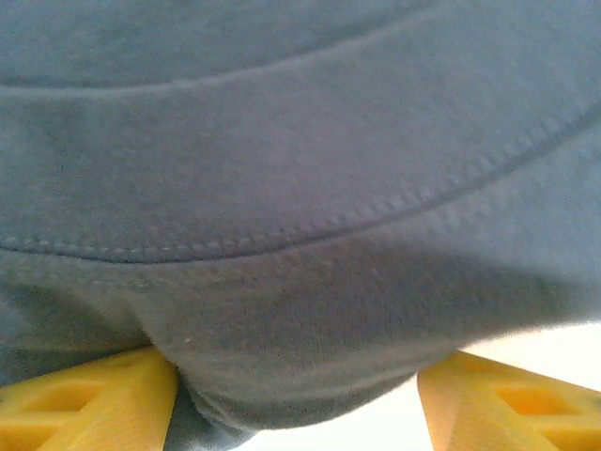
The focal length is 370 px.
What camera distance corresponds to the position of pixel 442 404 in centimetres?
7.9

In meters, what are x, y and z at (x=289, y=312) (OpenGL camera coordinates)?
(-0.001, -0.016, -0.070)

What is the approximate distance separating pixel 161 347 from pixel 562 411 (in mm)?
75

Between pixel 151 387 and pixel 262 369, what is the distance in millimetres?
27

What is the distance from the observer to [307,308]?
70 millimetres

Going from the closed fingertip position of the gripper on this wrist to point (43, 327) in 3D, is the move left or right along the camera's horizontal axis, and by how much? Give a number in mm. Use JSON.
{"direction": "left", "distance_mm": 52}

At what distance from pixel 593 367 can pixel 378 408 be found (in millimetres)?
71

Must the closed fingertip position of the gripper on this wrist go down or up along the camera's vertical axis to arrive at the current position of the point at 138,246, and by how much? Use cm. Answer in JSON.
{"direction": "up", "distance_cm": 3.1}

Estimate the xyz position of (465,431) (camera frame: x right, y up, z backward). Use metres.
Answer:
(0.033, -0.039, -0.069)

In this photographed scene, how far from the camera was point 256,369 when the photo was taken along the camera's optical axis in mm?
72

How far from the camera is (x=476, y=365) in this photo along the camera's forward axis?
0.078 meters

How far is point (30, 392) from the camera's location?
0.067 meters

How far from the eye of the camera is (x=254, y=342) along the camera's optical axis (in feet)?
0.234

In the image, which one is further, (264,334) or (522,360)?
(522,360)

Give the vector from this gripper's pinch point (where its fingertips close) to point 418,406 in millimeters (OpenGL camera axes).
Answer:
(37, -20, -19)

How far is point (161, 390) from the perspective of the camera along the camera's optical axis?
0.085 metres

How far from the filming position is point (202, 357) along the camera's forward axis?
0.072 metres

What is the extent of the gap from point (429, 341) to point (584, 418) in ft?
0.085

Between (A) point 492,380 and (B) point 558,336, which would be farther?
(B) point 558,336

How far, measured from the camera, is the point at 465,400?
0.069 meters

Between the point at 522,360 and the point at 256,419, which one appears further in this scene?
the point at 522,360

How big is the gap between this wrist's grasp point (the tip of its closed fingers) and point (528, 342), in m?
0.075

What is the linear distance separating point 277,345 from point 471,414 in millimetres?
38

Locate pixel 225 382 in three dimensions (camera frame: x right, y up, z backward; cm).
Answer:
(-1.4, -3.1, -7.5)
